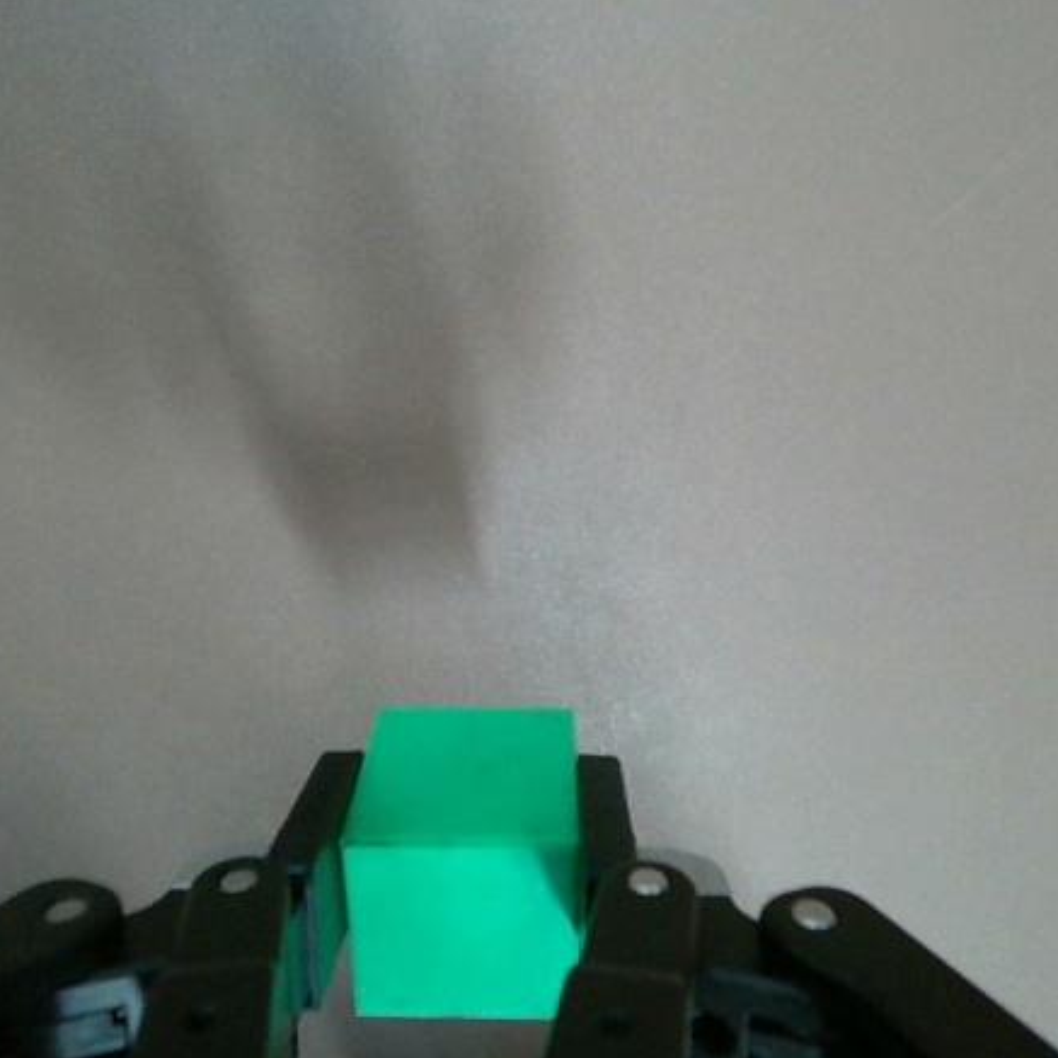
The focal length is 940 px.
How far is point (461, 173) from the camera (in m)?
0.210
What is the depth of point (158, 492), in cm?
22.8
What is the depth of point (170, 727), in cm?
24.8
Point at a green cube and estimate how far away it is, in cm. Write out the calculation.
Location: (461, 884)
Opposite edges: (462, 708), (462, 1020)
Size in pixels = 1020 - 708 = 312 px
Physical size: about 4.6 cm
Distance = focal length * physical size / size in pixels = 940 * 4.6 / 312 = 13.9 cm
